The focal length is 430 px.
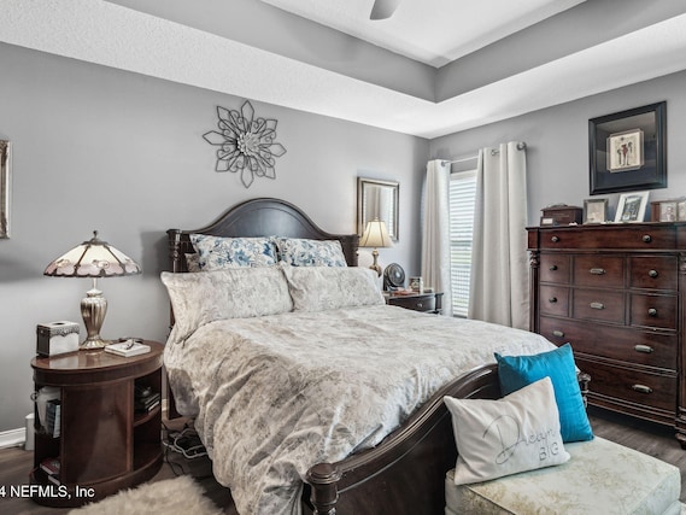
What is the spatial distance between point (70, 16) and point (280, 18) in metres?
1.20

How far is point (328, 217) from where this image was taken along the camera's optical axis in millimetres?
4060

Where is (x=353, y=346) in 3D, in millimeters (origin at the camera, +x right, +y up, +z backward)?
(51, -414, -1989)

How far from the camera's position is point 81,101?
2.86 m

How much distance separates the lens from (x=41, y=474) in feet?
7.00

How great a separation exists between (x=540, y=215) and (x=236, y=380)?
3063 mm

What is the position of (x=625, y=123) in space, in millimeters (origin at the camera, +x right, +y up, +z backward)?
(2147, 1018, -3238)

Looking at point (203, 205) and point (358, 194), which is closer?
point (203, 205)

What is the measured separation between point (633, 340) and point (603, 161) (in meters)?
1.42

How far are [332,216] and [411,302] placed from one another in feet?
3.60

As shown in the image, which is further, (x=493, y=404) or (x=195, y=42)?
(x=195, y=42)

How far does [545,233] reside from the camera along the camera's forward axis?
336 cm

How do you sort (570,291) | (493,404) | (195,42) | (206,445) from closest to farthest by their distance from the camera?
(493,404), (206,445), (195,42), (570,291)

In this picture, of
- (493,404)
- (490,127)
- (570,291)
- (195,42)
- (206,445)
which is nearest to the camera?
(493,404)

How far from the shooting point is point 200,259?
3010 millimetres

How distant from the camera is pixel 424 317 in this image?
2.70 meters

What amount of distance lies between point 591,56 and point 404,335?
2.22m

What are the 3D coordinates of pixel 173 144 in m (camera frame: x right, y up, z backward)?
(-1.27, 0.85, -3.21)

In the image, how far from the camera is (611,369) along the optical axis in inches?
115

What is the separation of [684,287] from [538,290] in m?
0.96

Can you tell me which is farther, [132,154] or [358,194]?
[358,194]

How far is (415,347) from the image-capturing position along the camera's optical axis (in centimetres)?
194

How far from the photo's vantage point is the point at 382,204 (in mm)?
4438
